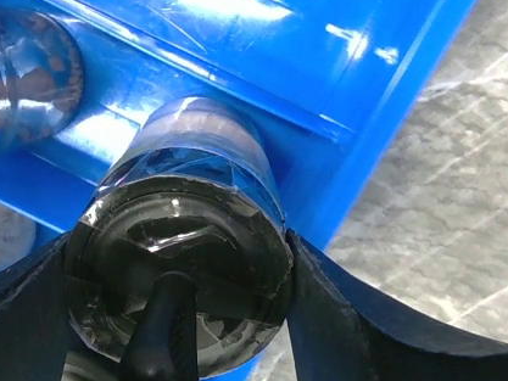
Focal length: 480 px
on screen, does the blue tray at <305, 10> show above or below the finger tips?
above
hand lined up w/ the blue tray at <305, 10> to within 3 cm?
nope
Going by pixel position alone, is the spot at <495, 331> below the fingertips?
yep
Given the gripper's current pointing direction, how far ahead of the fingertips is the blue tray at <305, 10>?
121 mm
